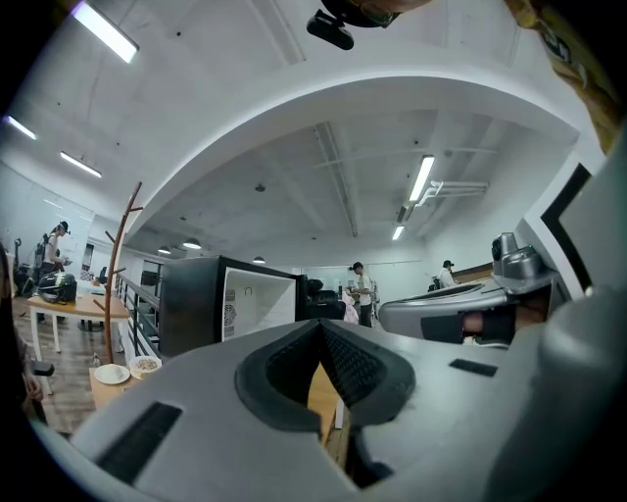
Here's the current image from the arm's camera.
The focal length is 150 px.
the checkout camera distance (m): not in frame
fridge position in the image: (230, 306)
